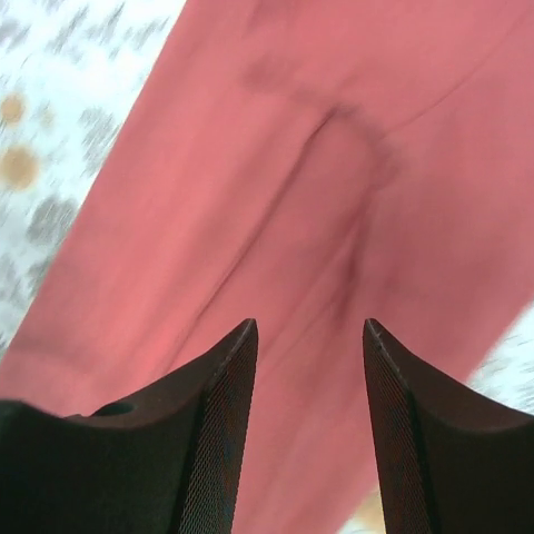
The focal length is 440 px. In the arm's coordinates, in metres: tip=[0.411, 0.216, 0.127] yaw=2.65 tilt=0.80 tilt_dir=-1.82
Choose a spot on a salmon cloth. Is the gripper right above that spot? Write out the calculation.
Salmon cloth: pixel (326, 164)
Spot straight below the gripper: (357, 285)
Gap right in the image: about -0.018 m
Gap up in the image: about 0.070 m
Image right, in the arm's axes = (cos(yaw), sin(yaw)) = (cos(2.65), sin(2.65)) = (-0.882, 0.472)
Image up, in the arm's axes = (-sin(yaw), cos(yaw)) = (-0.472, -0.882)
Move = gap right * image right + gap up * image up = -0.018 * (-0.882, 0.472) + 0.070 * (-0.472, -0.882) = (-0.017, -0.070) m
New position = tip + move = (0.411, 0.216) + (-0.017, -0.070) = (0.394, 0.146) m
Distance to move = sqrt((-0.017)^2 + (-0.070)^2) = 0.072 m
Lined up (within 0.02 m)? 0.072 >= 0.02, so no
